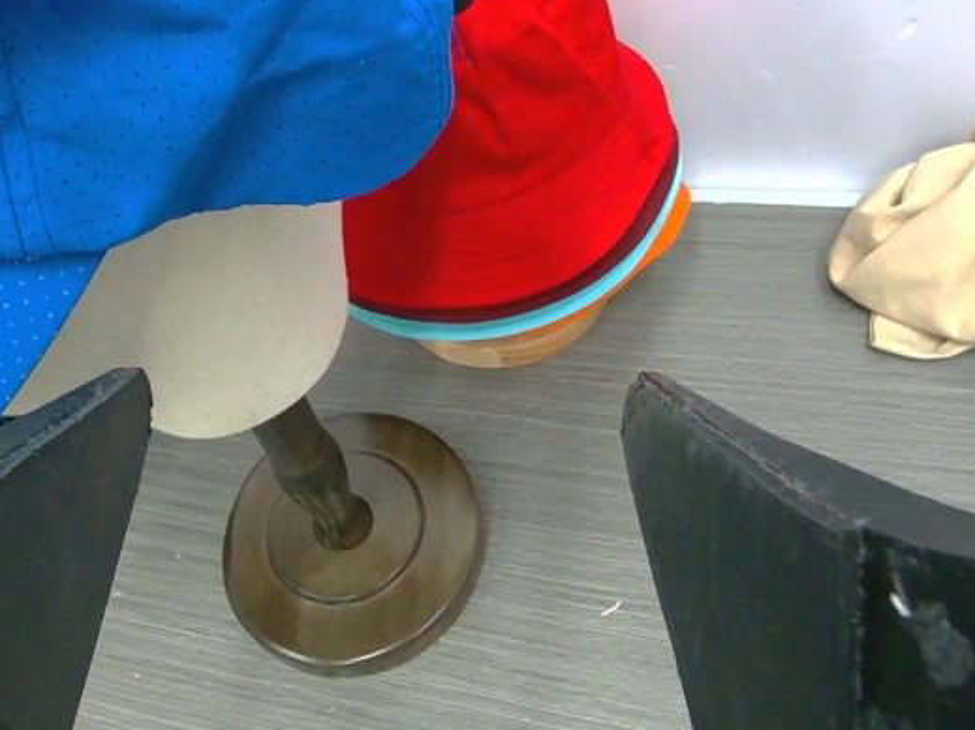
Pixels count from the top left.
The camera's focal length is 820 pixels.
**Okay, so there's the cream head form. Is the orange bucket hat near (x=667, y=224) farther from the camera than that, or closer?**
Farther.

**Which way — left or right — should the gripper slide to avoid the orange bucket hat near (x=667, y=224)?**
Left.

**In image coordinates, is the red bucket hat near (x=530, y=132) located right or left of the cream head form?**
Right.

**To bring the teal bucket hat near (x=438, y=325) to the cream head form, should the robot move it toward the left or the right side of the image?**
Left.

